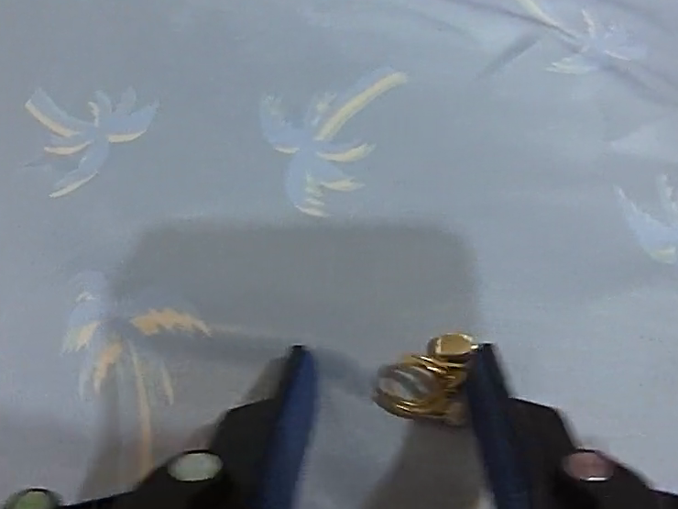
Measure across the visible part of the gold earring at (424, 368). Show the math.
Actual size ≈ 1.9 cm
Edge pixels: (416, 419), (430, 339)
Size in the image = √((430 - 416)² + (419 - 339)²) = 81 px
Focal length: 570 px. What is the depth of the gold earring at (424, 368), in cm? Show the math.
Distance from the camera = focal length × actual size / size in the image = 570 × 1.9 / 81 = 13.4 cm
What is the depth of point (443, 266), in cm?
14.1
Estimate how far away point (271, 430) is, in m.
0.09
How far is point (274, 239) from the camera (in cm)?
14.4
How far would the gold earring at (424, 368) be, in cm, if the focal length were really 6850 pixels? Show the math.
Distance from the camera = focal length × actual size / size in the image = 6850 × 1.9 / 81 = 160.7 cm
